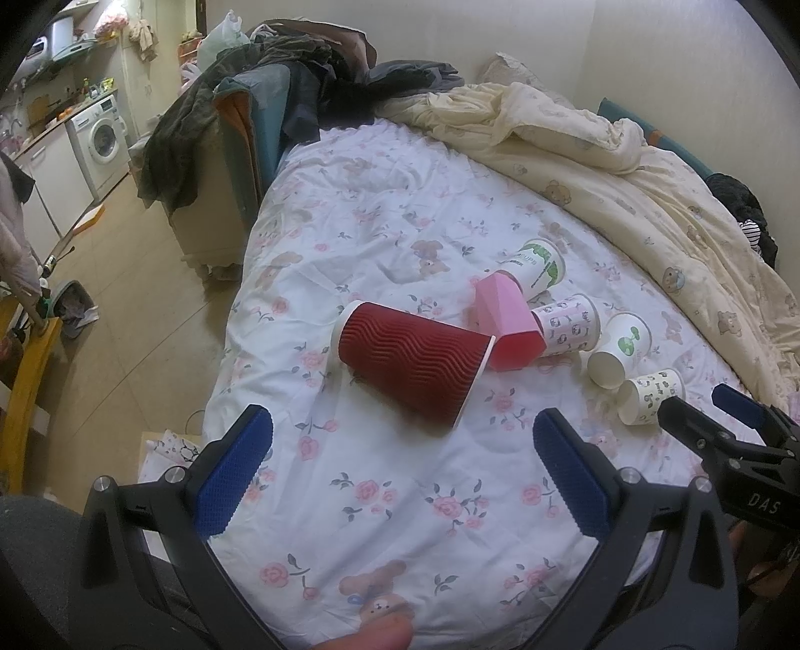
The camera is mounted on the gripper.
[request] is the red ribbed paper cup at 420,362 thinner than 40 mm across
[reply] Nope
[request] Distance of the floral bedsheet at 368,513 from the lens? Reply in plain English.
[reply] About 201 mm from the camera.
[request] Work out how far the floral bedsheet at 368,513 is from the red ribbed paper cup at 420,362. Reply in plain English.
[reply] Just about 126 mm.
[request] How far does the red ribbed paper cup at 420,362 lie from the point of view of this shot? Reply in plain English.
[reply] Roughly 233 mm from the viewpoint.
